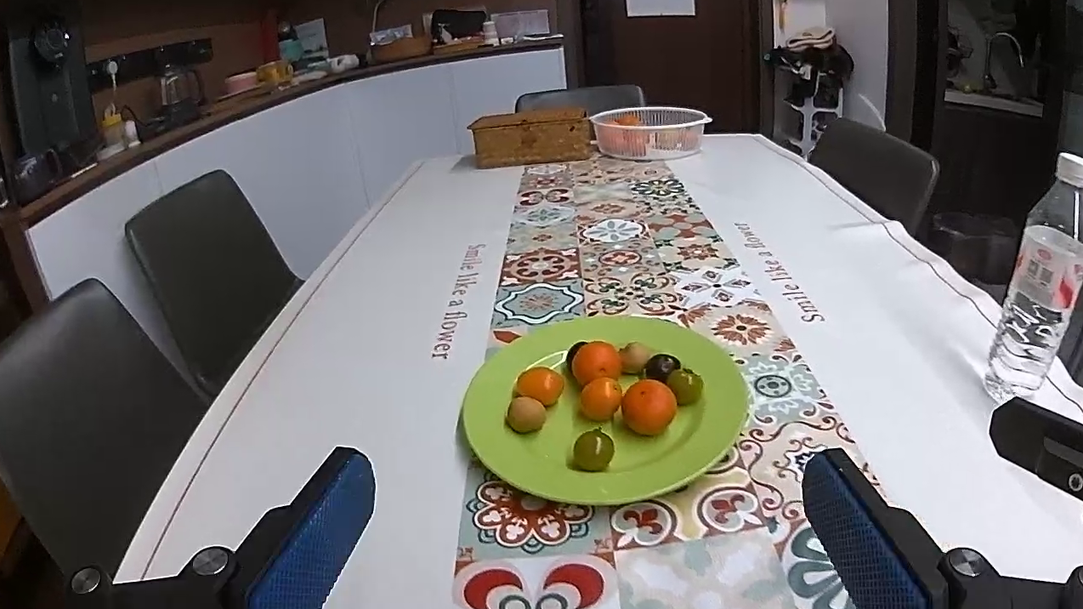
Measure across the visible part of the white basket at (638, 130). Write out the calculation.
Physical size ≈ 23.5 cm
Opposite edges: (595, 135), (703, 132)
Size in pixels = √((703 − 595)² + (135 − 132)²) = 108 px
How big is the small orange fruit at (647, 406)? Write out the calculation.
Physical size ≈ 4.1 cm
Opposite edges: (628, 426), (667, 387)
Size in pixels = √((667 − 628)² + (426 − 387)²) = 55 px
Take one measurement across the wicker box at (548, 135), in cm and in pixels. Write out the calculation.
Physical size ≈ 25.4 cm
Opposite edges: (473, 142), (589, 132)
Size in pixels = √((589 − 473)² + (142 − 132)²) = 116 px
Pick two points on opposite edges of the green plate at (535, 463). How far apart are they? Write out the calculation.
Physical size ≈ 21.7 cm
Opposite edges: (462, 410), (746, 410)
Size in pixels = 746 − 462 = 284 px
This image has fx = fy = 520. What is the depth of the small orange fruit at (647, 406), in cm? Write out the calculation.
Depth = focal length × physical size ÷ size in pixels = 520 × 4.1 ÷ 55 = 38.8 cm
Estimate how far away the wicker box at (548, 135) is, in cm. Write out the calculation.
Depth = focal length × physical size ÷ size in pixels = 520 × 25.4 ÷ 116 = 113.9 cm
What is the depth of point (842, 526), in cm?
9.1
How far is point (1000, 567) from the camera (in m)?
0.23
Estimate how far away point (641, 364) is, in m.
0.43
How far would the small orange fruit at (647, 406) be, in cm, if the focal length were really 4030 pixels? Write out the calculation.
Depth = focal length × physical size ÷ size in pixels = 4030 × 4.1 ÷ 55 = 300.4 cm
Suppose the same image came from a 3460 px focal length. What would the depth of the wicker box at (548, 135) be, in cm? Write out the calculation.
Depth = focal length × physical size ÷ size in pixels = 3460 × 25.4 ÷ 116 = 757.6 cm
